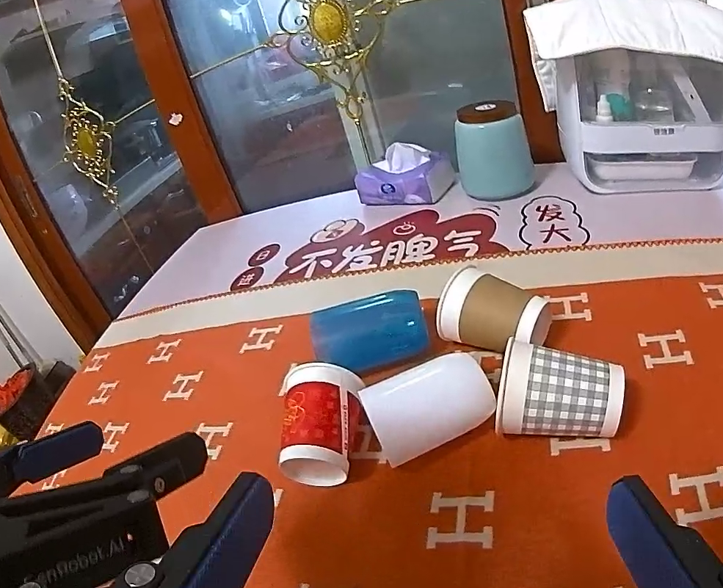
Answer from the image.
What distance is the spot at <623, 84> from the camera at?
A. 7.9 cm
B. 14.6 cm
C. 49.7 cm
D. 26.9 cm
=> C
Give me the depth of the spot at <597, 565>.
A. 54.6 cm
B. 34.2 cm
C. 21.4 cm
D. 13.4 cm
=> C
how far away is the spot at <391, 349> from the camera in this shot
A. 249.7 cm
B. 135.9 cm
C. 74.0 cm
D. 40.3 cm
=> D
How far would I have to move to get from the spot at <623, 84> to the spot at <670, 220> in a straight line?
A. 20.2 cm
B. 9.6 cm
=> A
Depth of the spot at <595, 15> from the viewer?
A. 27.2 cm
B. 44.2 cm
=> B
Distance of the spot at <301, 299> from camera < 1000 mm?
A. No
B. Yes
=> B
